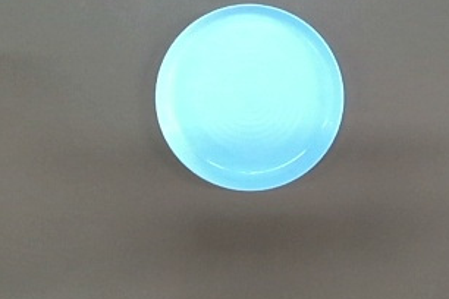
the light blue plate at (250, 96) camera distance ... 57 cm.
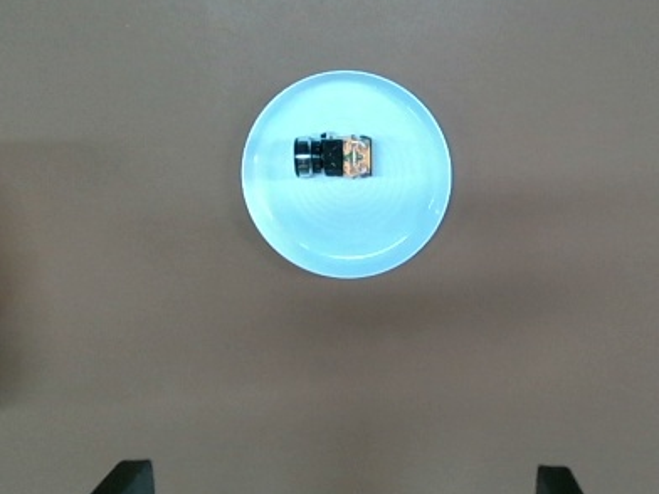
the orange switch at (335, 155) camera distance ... 56 cm.
